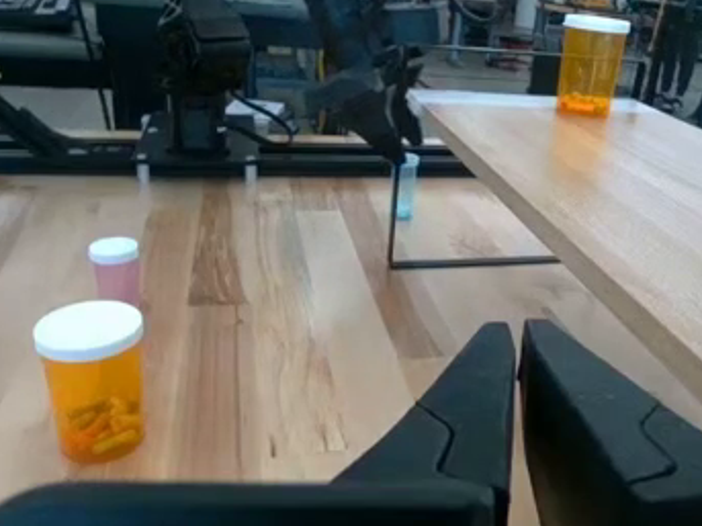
Prompt: Suppose two copies of the white cap located at (84, 332) slid sideways at the same speed in opposite directions. Which way, right or left, is the one that exits the photo first going?
[1] right
[2] left
Response: 2

Prompt: Would a gripper starting at the right edge of the image have less or more risk of hitting the pink bottle located at (111, 252) than one at the left edge?
[1] less
[2] more
Response: 1

Prompt: Moving the white cap located at (84, 332) which way, left or right, would make it more off-centre in the picture?
[1] right
[2] left
Response: 2

